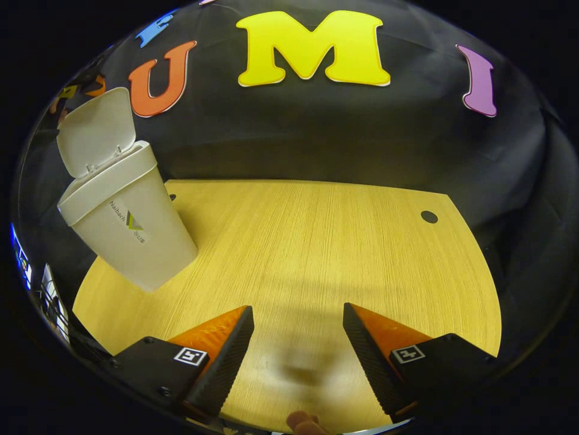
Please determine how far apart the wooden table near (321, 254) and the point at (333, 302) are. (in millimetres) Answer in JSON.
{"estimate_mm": 115}

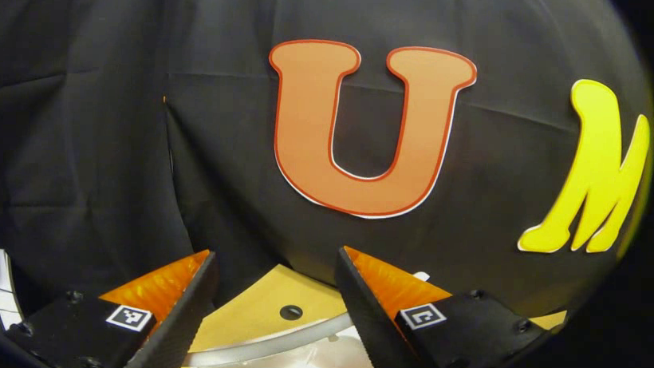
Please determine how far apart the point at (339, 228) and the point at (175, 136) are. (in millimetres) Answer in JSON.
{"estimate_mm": 405}

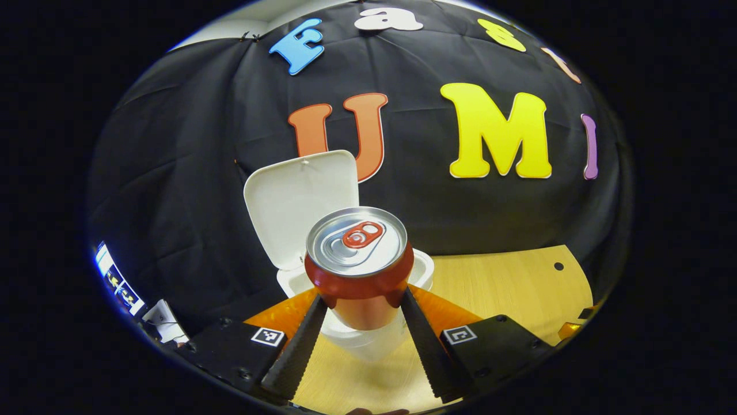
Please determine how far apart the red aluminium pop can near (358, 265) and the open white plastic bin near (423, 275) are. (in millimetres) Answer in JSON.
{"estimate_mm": 170}

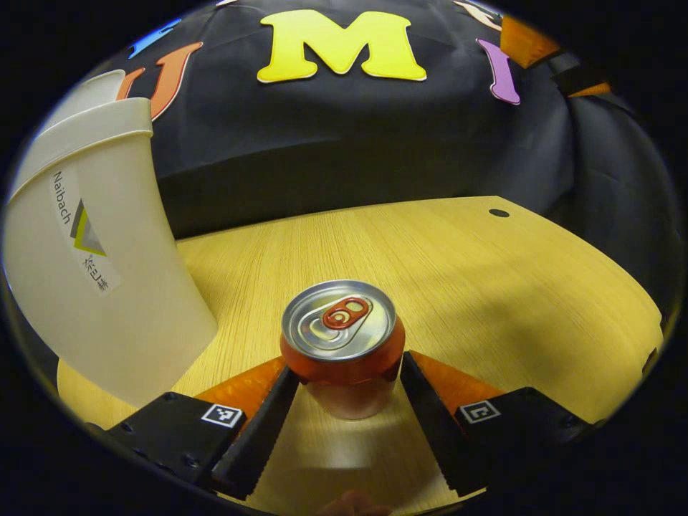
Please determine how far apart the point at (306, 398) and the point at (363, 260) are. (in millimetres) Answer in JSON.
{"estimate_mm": 222}

